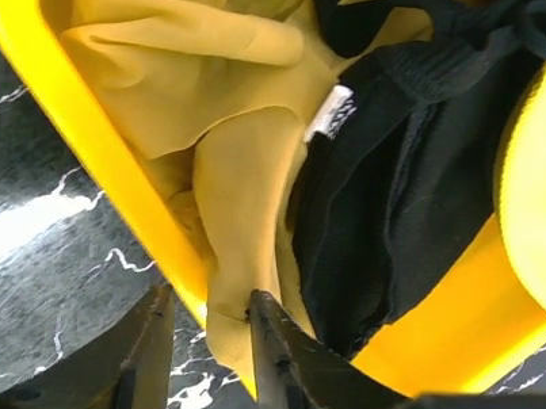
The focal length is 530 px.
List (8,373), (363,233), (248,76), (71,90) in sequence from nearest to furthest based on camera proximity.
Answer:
1. (71,90)
2. (248,76)
3. (363,233)
4. (8,373)

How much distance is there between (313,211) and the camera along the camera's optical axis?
6.67 inches

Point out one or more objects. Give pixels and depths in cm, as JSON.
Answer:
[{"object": "yellow bin", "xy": [76, 129], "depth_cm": 13.2}, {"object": "mustard-yellow bra", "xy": [179, 49], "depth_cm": 13.4}]

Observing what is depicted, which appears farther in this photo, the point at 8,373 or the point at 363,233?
the point at 8,373

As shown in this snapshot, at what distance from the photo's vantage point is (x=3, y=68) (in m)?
0.175

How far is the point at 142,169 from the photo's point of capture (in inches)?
5.76

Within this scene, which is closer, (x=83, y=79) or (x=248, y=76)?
(x=83, y=79)

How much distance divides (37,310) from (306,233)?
0.119 metres

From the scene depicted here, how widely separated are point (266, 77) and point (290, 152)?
22 millimetres

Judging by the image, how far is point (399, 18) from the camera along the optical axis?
0.558 ft

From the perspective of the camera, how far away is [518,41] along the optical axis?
16.7 cm

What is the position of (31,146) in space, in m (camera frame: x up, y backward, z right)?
(0.021, -0.187, -0.088)

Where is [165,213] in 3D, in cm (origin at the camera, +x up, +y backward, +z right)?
(-0.3, -15.1, -3.1)

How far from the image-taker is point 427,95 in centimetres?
15.4

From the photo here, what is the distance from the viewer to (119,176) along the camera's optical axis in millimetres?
142

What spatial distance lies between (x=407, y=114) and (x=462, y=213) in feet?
0.229

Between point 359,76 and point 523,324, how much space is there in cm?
16.8

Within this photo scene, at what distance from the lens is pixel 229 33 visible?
0.137 m
